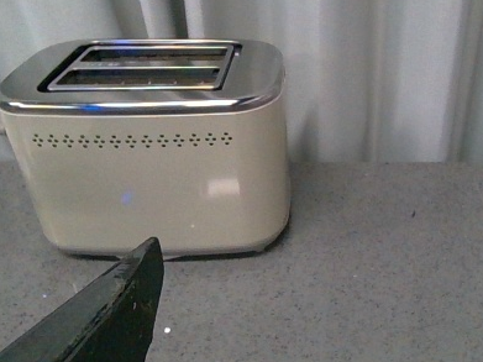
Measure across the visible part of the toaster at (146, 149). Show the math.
Actual size ≈ 23.8 cm
Opposite edges: (12, 149), (285, 149)
Size in pixels = 285 − 12 = 273 px
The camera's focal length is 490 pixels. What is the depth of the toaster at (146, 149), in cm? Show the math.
Depth = focal length × actual size ÷ size in pixels = 490 × 23.8 ÷ 273 = 42.7 cm
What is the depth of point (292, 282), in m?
0.47
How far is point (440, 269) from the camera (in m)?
0.48
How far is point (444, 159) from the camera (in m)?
0.66
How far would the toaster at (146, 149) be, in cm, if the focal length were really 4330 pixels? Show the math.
Depth = focal length × actual size ÷ size in pixels = 4330 × 23.8 ÷ 273 = 377.5 cm
